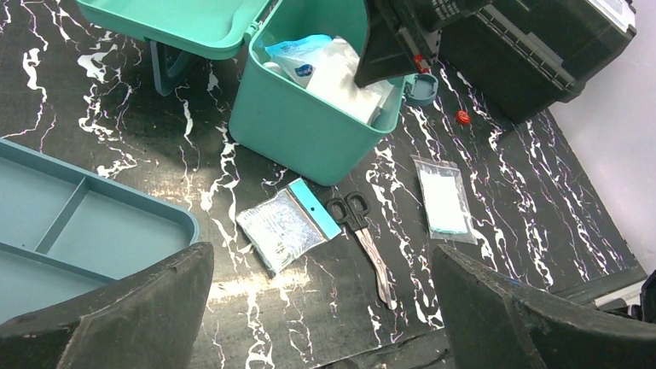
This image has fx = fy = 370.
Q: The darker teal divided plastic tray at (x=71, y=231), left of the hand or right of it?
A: left
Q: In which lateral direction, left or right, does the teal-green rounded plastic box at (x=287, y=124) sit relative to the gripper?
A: left
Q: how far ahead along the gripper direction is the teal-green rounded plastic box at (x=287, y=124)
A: 0.219 meters
